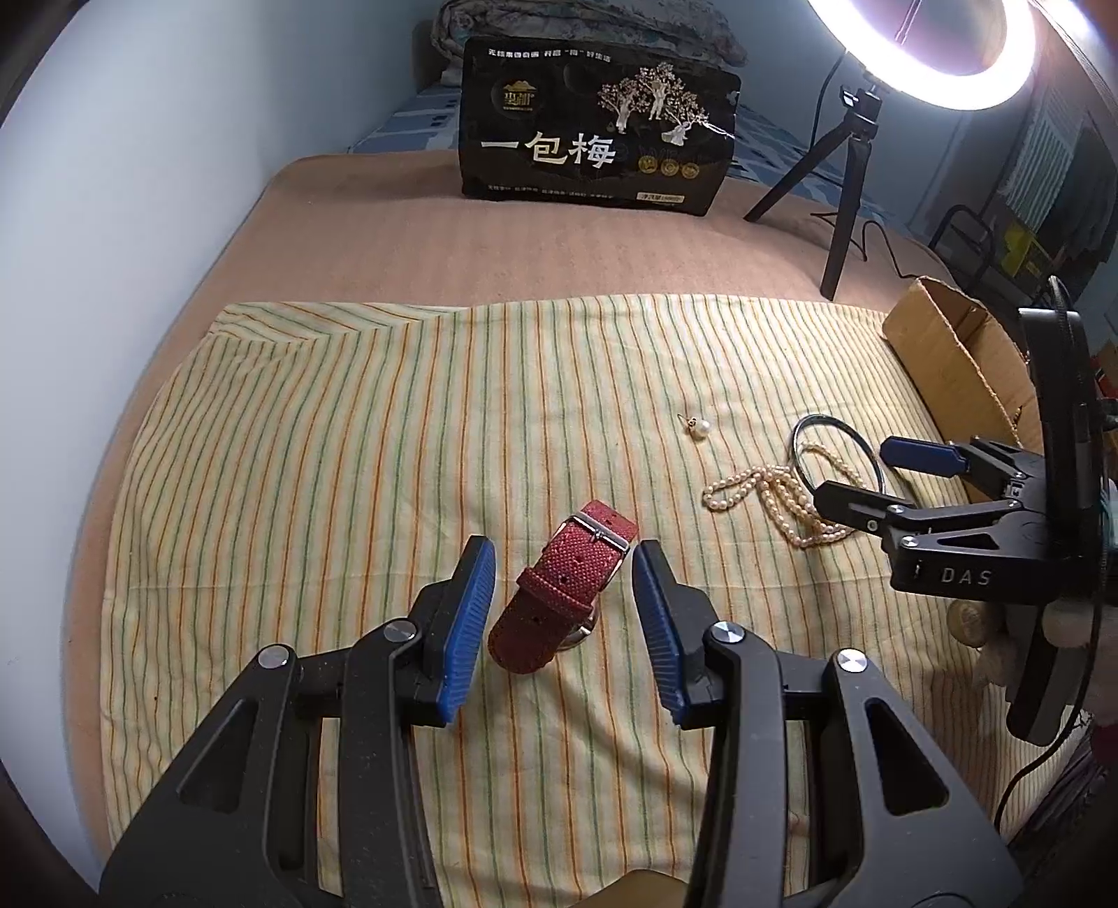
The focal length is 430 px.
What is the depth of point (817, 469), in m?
0.202
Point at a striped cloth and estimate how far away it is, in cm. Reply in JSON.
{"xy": [316, 468], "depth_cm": 16.9}
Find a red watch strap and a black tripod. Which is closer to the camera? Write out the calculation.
Red watch strap: pixel (557, 594), depth ≈ 10.7 cm
Black tripod: pixel (856, 130), depth ≈ 22.9 cm
Compare the depths: 10.7 < 22.9
Answer: red watch strap
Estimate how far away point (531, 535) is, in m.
0.167
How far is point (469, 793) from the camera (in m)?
0.111
